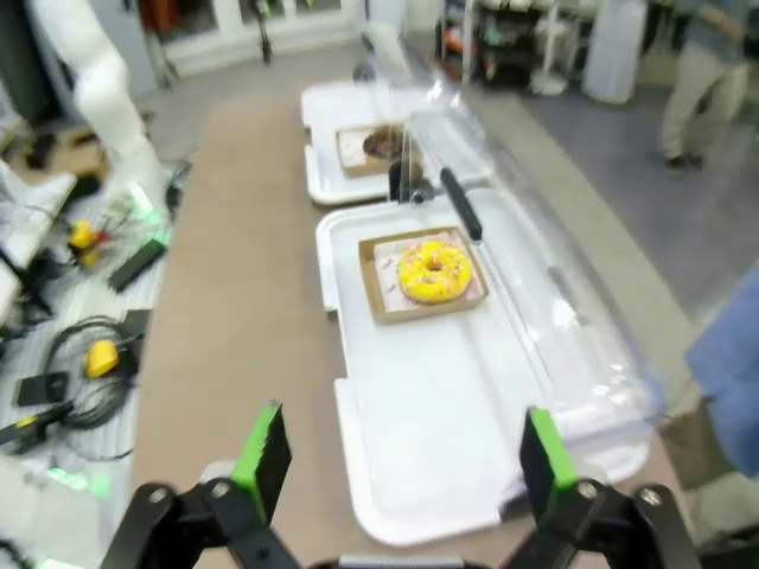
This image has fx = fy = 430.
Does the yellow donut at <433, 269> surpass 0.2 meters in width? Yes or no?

no

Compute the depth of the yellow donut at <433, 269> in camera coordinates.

21.3 inches

